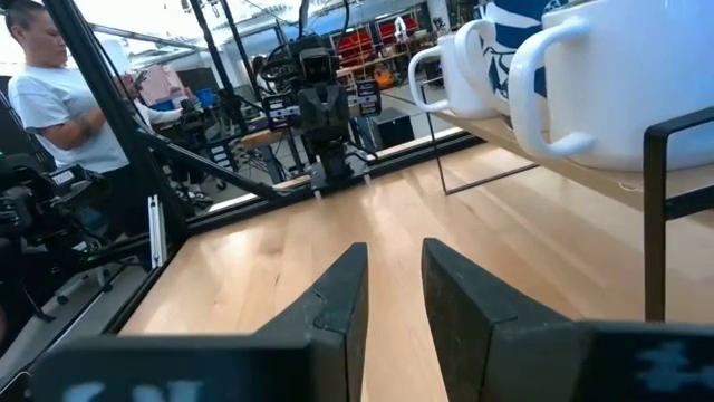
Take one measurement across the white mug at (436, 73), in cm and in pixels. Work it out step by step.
Real size ≈ 8.1 cm
Opposite edges: (423, 50), (460, 116)
Apparent size = √((460 - 423)² + (116 - 50)²) = 76 px
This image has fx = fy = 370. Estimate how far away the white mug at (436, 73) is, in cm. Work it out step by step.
Depth = focal length · real size / apparent size = 370 · 8.1 / 76 = 39.4 cm
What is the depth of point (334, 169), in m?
0.75
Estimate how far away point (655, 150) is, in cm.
15.8
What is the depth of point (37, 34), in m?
1.58
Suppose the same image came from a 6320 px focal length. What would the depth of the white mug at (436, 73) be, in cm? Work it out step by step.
Depth = focal length · real size / apparent size = 6320 · 8.1 / 76 = 673.6 cm
